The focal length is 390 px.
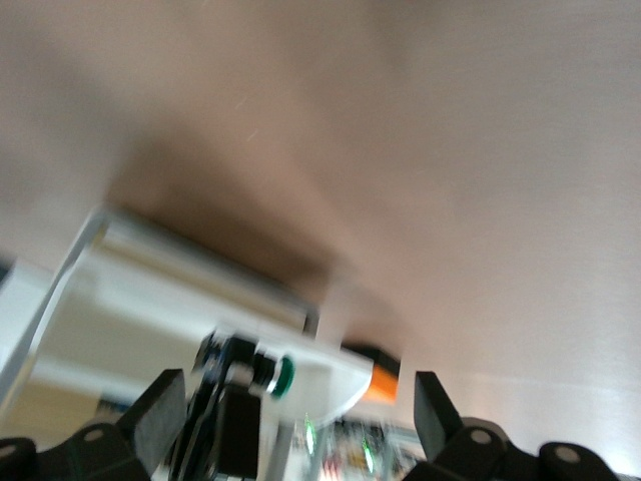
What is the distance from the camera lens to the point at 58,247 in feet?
1.730

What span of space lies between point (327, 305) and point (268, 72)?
1.071 ft

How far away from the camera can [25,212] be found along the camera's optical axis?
45.2 centimetres

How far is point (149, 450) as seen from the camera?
121mm

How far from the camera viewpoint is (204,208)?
0.342 m

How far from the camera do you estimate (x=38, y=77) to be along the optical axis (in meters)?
0.244

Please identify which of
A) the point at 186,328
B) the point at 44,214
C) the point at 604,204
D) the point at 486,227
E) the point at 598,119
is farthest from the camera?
the point at 44,214

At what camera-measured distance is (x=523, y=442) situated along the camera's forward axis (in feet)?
3.219

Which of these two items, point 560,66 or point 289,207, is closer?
point 560,66

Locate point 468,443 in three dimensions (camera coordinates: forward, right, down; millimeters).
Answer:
(101, 38, 52)

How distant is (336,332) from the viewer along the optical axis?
567 millimetres

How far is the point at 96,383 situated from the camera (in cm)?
35.0

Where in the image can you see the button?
(283, 374)

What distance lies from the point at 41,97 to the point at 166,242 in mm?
180

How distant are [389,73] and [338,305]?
326 millimetres

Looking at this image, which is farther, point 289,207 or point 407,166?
point 289,207

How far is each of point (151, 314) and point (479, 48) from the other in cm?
37.2

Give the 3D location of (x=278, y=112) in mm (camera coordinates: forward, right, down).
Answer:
(221, -26, -75)
